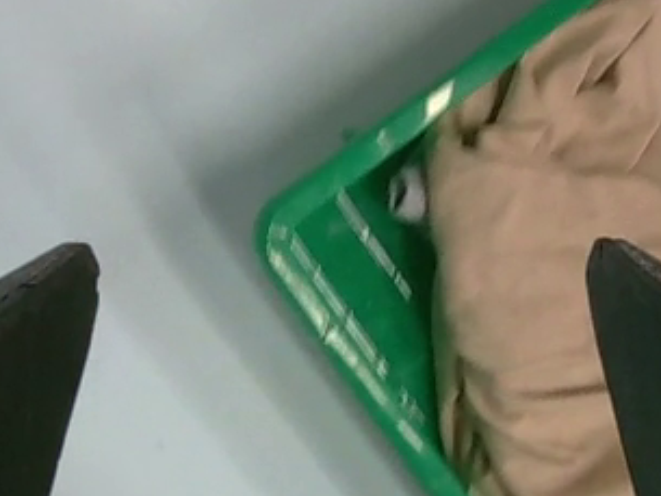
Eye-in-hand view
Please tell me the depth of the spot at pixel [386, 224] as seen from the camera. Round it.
Estimated at 0.37 meters.
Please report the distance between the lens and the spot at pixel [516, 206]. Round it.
Its depth is about 0.34 meters.
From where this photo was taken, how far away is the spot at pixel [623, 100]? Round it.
It's about 0.36 meters away.
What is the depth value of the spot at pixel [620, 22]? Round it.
That's 0.33 meters.
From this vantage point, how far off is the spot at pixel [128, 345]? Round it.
0.35 meters from the camera.
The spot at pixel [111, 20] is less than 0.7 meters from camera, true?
Yep.
